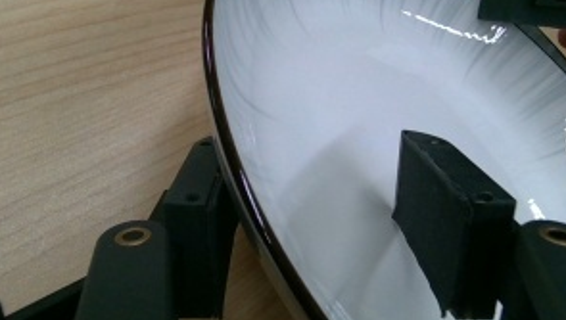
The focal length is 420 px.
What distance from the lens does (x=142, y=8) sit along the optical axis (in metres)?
0.157

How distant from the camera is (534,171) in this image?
0.595 ft

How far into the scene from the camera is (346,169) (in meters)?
0.135

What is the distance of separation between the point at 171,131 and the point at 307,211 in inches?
2.29

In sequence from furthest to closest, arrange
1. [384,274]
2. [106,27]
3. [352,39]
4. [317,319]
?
[352,39] → [106,27] → [384,274] → [317,319]

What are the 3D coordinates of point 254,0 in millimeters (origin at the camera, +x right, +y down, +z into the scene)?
(-9, -49, 126)

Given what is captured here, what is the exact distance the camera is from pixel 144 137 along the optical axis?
13.6 centimetres

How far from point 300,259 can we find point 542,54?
0.161 metres

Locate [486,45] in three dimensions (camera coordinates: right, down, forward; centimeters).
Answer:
(9.4, -5.3, 19.0)

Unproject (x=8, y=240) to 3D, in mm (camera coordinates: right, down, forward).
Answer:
(-72, 21, 109)

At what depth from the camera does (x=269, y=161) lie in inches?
4.46

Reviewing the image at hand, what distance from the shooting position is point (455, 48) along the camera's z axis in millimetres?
189

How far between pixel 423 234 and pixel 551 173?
12.4cm

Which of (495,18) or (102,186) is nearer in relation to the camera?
(102,186)

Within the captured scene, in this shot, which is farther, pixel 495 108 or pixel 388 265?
pixel 495 108

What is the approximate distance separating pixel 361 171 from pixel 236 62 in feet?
0.185

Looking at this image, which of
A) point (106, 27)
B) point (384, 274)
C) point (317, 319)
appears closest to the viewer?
point (317, 319)

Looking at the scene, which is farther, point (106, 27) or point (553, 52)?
point (553, 52)

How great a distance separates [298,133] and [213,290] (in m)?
0.065

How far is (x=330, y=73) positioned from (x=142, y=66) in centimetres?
7.0

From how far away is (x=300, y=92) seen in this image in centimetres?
14.1

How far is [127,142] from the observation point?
0.133 metres

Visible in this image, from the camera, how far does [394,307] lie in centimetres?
10.7
